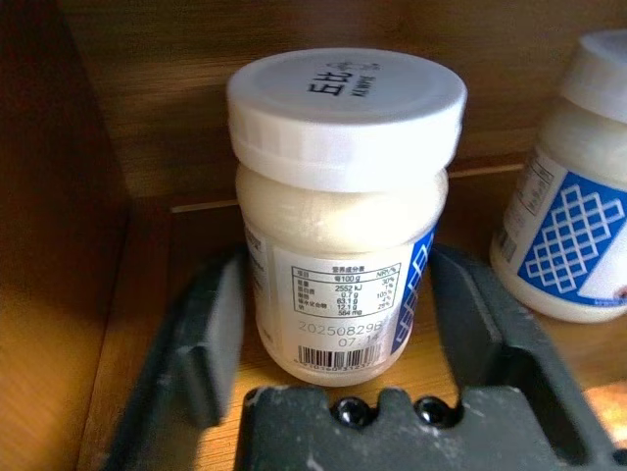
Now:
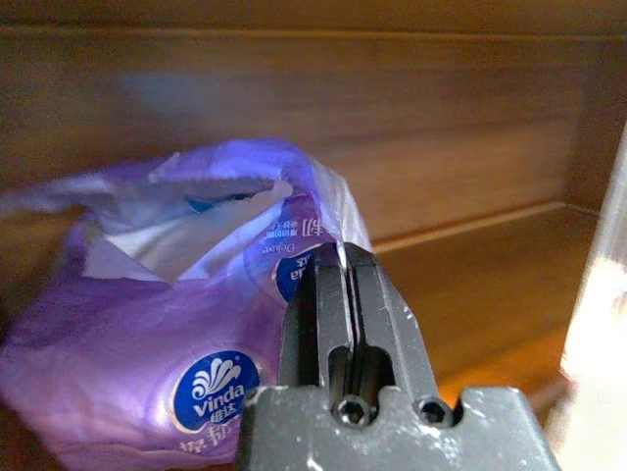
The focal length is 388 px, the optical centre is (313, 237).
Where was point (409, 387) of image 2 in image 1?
on the gripper
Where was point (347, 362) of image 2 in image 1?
on the gripper
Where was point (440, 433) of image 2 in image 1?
on the gripper
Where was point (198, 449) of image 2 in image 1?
out of view
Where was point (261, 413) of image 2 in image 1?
on the gripper
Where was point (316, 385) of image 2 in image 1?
on the gripper
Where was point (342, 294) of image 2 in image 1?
moved
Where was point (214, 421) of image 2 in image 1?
out of view
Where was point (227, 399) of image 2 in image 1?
out of view
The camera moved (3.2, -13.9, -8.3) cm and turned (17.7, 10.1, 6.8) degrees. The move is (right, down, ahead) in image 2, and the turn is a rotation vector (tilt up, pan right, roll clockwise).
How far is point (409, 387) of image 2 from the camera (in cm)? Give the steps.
In image 1: it moves with the camera, so can't triangulate
Depth by eye ≈ 6.8 cm
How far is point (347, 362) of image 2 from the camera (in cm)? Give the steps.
In image 1: it moves with the camera, so can't triangulate
Depth by eye ≈ 7.4 cm
